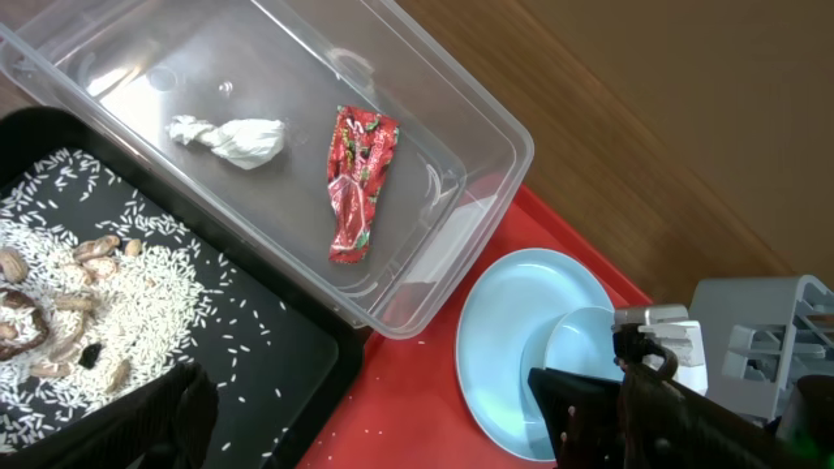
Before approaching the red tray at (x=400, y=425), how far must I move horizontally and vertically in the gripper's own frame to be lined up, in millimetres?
13mm left, 211mm down
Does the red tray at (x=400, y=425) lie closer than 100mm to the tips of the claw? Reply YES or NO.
NO
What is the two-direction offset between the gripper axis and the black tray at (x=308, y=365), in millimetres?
82mm left, 156mm down
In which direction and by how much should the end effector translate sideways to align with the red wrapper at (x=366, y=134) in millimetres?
44mm left
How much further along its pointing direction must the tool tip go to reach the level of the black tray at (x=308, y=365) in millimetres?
~172mm
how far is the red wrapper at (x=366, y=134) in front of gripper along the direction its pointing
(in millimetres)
~293mm
